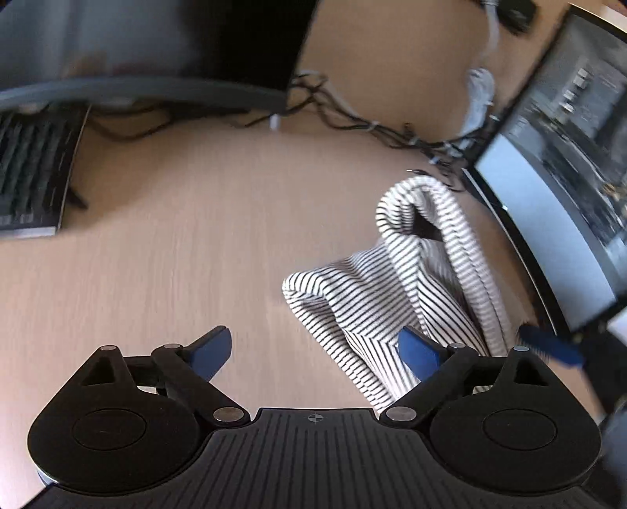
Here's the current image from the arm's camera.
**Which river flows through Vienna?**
The Danube flows through Vienna.

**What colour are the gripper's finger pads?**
Dark blue

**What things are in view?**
A striped cloth, two screens, a keyboard, some cables and a black gripper are on or above a wooden desk.

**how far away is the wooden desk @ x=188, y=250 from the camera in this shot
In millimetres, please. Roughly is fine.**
186 mm.

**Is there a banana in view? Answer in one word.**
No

